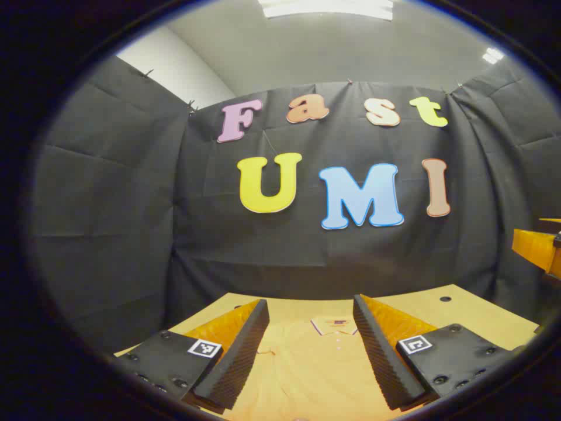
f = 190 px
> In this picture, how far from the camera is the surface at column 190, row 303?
around 62.7 centimeters
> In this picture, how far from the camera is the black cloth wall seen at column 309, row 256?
around 52.3 centimeters
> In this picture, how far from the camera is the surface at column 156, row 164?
around 63.2 centimeters
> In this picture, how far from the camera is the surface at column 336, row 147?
around 54.3 centimeters
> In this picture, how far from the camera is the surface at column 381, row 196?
around 47.8 centimeters
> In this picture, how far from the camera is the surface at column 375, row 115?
around 51.2 centimeters
